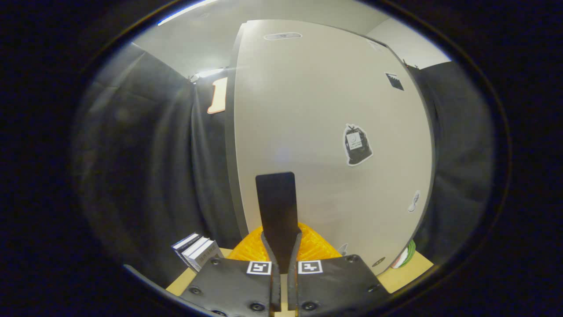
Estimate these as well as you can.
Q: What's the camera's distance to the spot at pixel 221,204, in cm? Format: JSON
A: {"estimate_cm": 71.8}
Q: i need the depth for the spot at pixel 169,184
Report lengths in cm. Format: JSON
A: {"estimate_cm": 60.3}
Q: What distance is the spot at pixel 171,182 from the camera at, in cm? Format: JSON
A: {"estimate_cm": 61.9}
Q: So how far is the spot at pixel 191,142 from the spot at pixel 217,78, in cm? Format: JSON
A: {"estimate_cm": 57.6}
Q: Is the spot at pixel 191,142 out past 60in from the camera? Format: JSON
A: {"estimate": false}
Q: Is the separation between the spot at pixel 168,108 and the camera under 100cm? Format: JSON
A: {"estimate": true}
